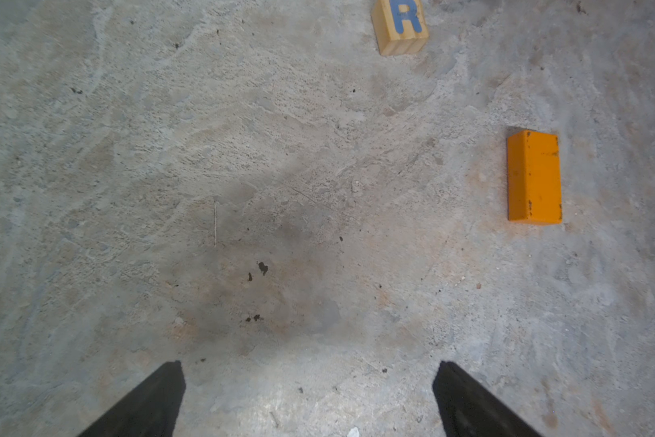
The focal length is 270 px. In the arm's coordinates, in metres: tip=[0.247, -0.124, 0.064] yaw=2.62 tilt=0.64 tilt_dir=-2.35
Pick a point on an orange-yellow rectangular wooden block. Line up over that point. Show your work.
Orange-yellow rectangular wooden block: pixel (532, 148)
Spot straight below the gripper: (286, 333)
Error right in the image: about 0.164 m
Error up in the image: about 0.108 m
Image right, in the arm's axes = (cos(yaw), sin(yaw)) = (cos(2.62), sin(2.62)) = (-0.867, 0.498)
Image up, in the arm's axes = (-sin(yaw), cos(yaw)) = (-0.498, -0.867)
Move = error right * image right + error up * image up = 0.164 * (-0.867, 0.498) + 0.108 * (-0.498, -0.867) = (-0.196, -0.012) m
New position = tip + move = (0.247, -0.124) + (-0.196, -0.012) = (0.051, -0.136) m
Distance to move = sqrt((-0.196)^2 + (-0.012)^2) = 0.196 m
Lined up before the move (within 0.02 m)? 0.196 >= 0.02, so no
